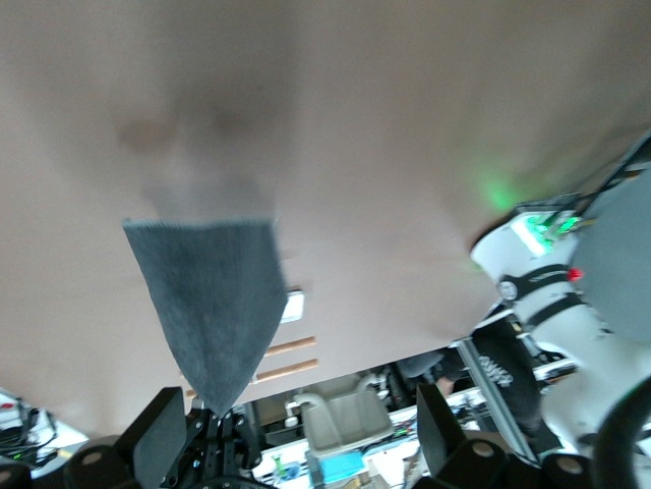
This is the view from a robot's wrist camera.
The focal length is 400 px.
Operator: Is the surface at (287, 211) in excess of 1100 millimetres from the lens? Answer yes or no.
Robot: no
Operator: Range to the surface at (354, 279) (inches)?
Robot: 31.7
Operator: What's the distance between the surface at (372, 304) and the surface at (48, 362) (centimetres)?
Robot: 65.6
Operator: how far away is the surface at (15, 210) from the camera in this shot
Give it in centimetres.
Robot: 44.1
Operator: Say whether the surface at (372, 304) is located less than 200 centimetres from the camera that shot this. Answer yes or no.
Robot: yes
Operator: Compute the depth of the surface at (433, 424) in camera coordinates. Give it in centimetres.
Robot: 12.1
